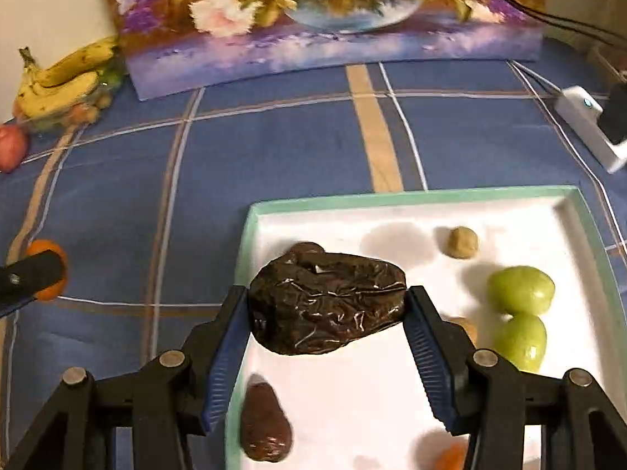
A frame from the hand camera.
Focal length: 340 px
Assuming they are the same real size, which would fill more of this camera's frame, the small tan fruit at pixel (462, 242) or the large dark wrinkled date at pixel (326, 303)? Answer: the large dark wrinkled date
If the robot grabbed the small orange fruit at pixel (450, 469) when it meant to grab the large dark wrinkled date at pixel (326, 303), did it err to the right or left? Answer: right
If the photo is flipped horizontally, on which side of the small orange fruit at pixel (450, 469) would the large dark wrinkled date at pixel (326, 303) appear: left or right? Answer: right
Is a small leftward camera yaw a good way to centre the small tan fruit at pixel (462, 242)? Answer: no
Would the centre of the photo get closer to the tray at pixel (598, 247) if the tray at pixel (598, 247) were nudged slightly rightward? Answer: no
If a depth map placed the small tan fruit at pixel (462, 242) at the distance where the small orange fruit at pixel (450, 469) really is, would the mapped distance for the small tan fruit at pixel (462, 242) be too high or too low? Answer: too low
